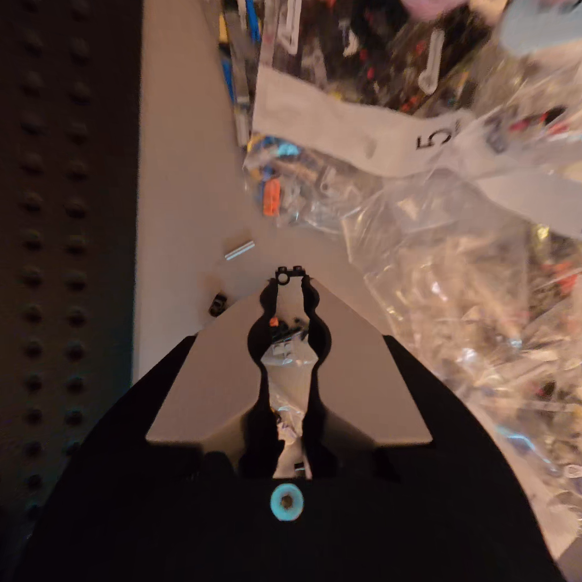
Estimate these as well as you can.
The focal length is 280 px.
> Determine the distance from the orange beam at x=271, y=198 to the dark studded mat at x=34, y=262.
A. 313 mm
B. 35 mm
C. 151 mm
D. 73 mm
C.
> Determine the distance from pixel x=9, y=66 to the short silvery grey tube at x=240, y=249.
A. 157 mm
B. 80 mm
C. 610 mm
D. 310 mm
A.
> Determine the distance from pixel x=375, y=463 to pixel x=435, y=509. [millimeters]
14 mm
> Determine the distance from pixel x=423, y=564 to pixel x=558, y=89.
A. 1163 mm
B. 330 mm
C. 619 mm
B.
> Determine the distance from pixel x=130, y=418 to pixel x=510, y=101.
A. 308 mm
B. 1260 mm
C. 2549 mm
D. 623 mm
A.
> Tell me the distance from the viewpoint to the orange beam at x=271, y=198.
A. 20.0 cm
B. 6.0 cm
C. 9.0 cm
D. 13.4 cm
A.
